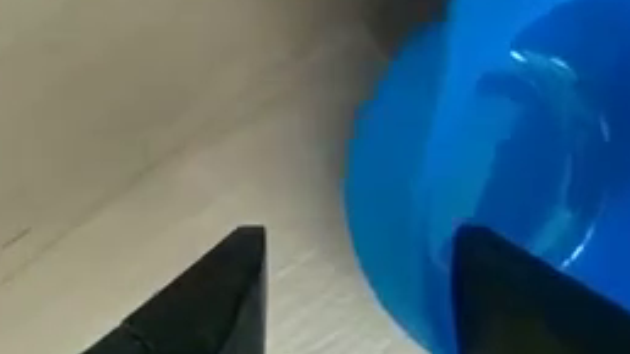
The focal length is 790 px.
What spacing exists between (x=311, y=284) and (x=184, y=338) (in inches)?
2.49

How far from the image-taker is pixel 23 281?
113 millimetres

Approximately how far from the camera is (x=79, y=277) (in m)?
0.12

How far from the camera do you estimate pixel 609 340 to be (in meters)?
0.07

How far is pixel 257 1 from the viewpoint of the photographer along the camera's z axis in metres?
0.12

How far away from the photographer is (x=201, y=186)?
122 millimetres

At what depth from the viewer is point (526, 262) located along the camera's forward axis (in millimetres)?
94

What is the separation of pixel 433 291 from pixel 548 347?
3.3 centimetres

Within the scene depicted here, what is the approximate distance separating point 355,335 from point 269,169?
3.5cm

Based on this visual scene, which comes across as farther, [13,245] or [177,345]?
[13,245]

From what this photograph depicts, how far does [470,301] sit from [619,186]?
0.180 feet

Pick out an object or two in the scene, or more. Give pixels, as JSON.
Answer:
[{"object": "blue measuring cup", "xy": [567, 198]}]

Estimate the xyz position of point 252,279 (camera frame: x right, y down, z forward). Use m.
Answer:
(-0.007, 0.011, 0.089)

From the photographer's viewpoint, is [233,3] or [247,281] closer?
[247,281]

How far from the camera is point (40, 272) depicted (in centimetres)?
11.4

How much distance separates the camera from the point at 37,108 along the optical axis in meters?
0.11

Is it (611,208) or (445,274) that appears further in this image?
(611,208)

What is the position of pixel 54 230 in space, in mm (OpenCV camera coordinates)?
(-38, 8, 114)
